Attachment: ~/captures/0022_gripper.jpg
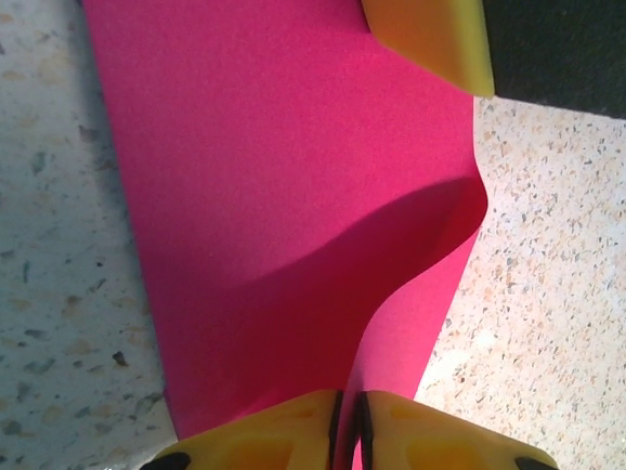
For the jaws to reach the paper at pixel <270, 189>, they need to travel 1.8 cm to the left, 4.4 cm up and 2.0 cm forward.
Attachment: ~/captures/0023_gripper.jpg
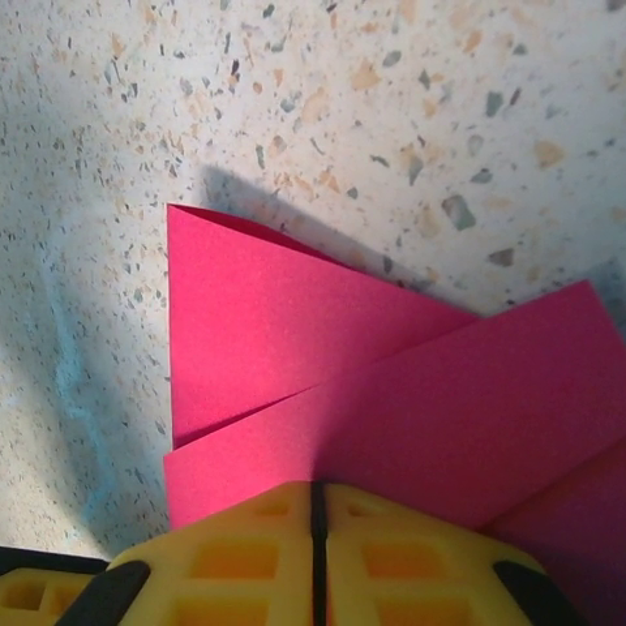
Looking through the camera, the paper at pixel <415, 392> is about 7.0 cm away.
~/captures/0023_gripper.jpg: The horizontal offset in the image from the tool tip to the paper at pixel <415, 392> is 1.3 cm to the right.
